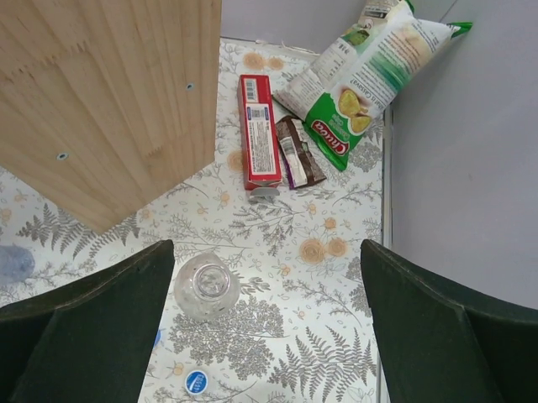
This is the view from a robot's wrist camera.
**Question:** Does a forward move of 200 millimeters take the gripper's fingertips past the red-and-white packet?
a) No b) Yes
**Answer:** a

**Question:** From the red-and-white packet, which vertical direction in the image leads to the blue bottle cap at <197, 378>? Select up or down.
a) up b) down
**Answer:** b

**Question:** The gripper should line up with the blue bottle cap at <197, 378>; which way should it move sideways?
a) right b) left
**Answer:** b

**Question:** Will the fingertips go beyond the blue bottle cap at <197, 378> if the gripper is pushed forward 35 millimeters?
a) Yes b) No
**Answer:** a

